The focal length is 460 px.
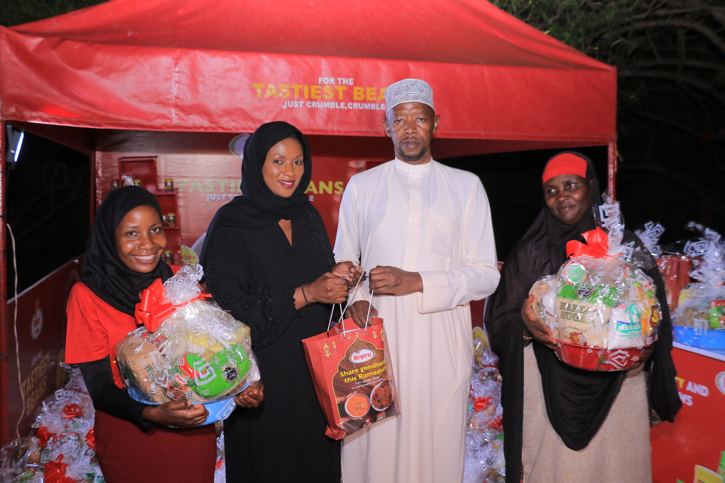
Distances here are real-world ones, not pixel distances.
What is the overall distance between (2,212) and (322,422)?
2.32 meters

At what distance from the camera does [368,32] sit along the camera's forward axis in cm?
381

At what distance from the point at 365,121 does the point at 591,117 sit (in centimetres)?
182

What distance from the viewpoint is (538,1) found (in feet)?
17.8

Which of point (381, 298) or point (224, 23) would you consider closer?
point (381, 298)

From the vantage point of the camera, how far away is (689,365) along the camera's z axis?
8.63 ft

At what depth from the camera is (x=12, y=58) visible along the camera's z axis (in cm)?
273

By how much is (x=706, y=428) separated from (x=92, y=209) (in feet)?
20.6

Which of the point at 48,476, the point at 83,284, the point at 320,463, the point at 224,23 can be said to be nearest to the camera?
the point at 83,284

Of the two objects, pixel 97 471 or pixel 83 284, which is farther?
pixel 97 471

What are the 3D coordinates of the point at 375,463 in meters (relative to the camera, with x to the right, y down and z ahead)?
(0.06, 1.09, 2.26)

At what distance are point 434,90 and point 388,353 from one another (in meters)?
2.12

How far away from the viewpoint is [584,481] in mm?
2326

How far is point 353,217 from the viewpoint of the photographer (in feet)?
8.21

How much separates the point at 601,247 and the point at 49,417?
157 inches

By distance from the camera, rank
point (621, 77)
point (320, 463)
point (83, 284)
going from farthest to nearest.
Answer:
point (621, 77)
point (320, 463)
point (83, 284)

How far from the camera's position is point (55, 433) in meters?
3.42

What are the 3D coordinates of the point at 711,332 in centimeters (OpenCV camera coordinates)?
(195, 51, 255)

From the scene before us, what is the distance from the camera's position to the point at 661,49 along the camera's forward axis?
23.9ft

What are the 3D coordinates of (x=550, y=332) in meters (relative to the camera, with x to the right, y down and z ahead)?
(0.81, 0.39, 1.98)

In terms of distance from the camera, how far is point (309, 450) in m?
2.09

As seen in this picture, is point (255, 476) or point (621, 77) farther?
point (621, 77)

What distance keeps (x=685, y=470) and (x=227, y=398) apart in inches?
103
